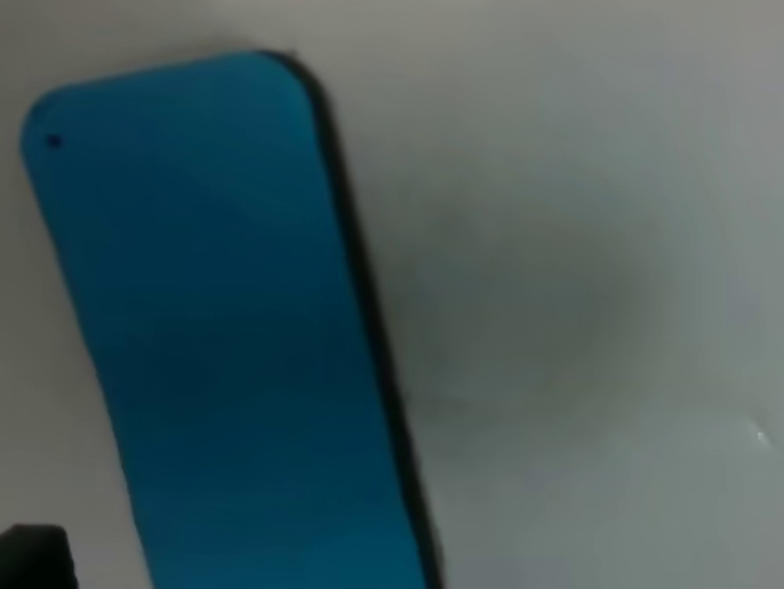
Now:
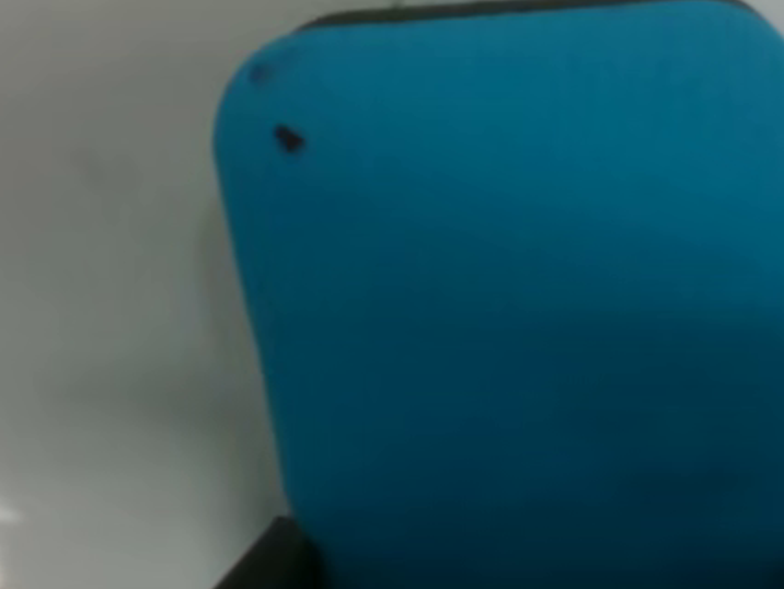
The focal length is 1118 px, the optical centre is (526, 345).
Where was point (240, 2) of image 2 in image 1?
out of view
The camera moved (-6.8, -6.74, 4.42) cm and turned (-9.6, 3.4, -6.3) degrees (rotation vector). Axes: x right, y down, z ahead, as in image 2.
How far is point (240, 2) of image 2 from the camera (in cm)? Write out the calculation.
In image 1: out of view, so can't triangulate
Depth by eye ≈ 13.2 cm
